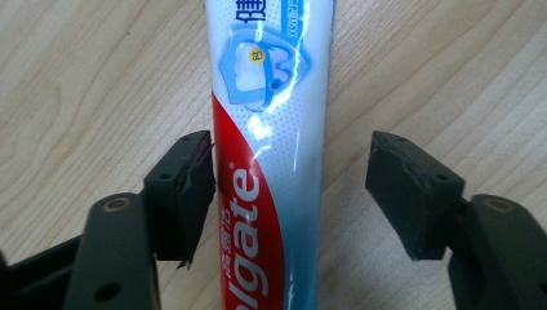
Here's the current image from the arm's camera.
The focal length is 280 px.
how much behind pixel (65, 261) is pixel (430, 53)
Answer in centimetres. approximately 4.8 cm
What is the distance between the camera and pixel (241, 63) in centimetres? approximately 9.4 cm
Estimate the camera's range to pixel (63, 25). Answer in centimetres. approximately 12.1 cm
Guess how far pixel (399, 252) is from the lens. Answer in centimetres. approximately 12.3 cm
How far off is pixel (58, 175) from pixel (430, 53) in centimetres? approximately 17.3 cm
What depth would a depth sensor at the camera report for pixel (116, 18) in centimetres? approximately 11.9 cm
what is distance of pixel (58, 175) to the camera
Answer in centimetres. approximately 13.0 cm
